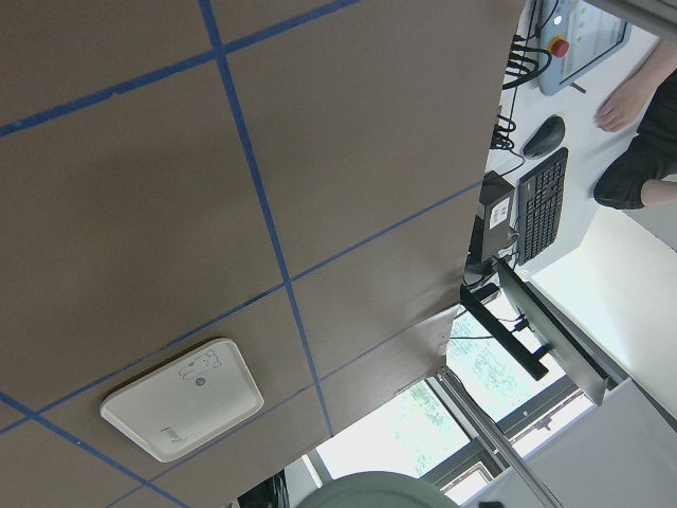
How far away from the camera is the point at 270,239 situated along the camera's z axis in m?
0.687

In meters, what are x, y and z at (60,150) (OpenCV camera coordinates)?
(-0.256, -0.097, 0.451)

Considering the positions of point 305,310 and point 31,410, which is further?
point 305,310

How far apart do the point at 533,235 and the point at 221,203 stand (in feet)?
3.560

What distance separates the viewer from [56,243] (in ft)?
1.692

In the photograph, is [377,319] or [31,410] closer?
[31,410]

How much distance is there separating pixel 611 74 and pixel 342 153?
2.547 feet

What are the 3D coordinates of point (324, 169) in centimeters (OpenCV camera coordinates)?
(-1.9, -11.4, 64.9)

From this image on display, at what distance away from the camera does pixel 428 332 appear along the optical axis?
124.5cm

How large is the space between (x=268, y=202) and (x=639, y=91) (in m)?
0.971

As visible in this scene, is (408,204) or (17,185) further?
(408,204)

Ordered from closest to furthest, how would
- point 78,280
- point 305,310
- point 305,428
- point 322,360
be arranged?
point 78,280 → point 305,310 → point 322,360 → point 305,428

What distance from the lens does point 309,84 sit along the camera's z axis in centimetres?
54.6

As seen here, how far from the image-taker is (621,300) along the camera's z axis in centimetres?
253.5

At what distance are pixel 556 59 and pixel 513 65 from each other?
0.137 meters

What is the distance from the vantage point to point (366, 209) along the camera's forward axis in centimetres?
75.7

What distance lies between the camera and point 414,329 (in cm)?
118.0

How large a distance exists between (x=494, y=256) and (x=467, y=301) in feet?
0.457

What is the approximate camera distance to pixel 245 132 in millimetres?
545

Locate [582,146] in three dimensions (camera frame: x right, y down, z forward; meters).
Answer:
(0.612, -0.275, 1.231)

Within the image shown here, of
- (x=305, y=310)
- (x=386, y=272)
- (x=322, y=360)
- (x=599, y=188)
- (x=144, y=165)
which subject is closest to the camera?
(x=144, y=165)

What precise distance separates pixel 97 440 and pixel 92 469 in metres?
0.094

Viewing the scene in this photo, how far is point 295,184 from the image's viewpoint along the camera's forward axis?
0.641 meters
